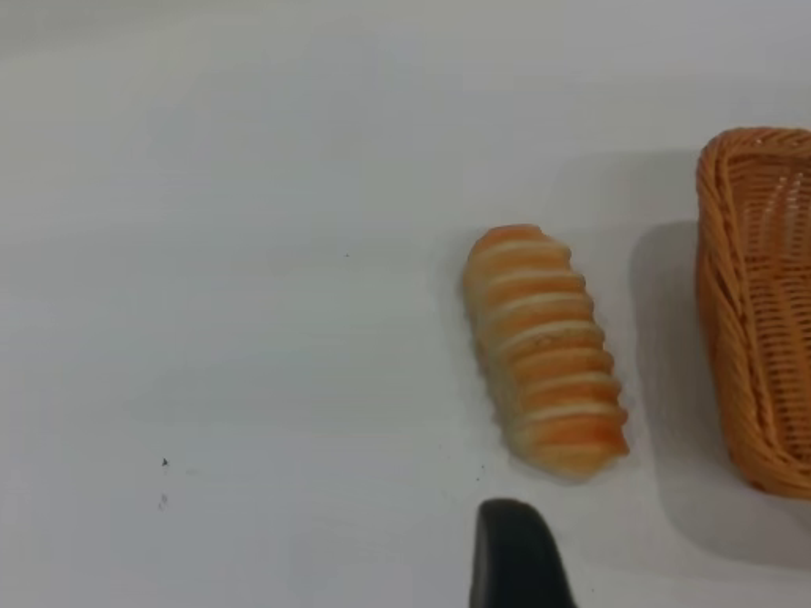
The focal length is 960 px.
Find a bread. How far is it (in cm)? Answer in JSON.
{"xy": [547, 355], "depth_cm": 49.3}
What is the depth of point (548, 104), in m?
0.622
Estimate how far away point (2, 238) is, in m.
0.576
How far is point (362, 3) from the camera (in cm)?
66.4
